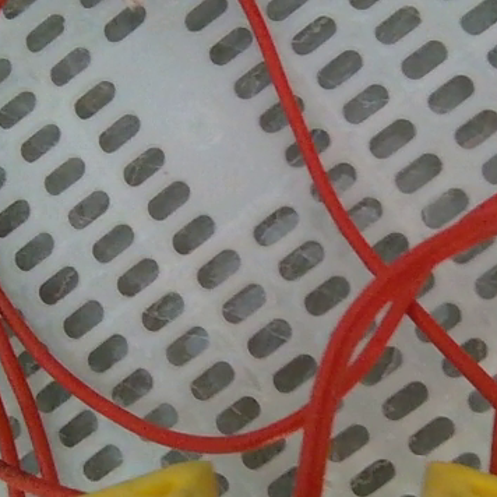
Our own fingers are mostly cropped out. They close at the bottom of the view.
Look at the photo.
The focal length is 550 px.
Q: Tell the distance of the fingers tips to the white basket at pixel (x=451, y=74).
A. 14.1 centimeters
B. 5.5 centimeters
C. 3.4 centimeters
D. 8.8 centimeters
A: D
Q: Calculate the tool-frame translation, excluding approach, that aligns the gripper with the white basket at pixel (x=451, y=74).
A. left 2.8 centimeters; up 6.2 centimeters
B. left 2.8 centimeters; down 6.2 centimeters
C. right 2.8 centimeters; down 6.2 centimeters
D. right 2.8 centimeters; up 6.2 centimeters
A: D
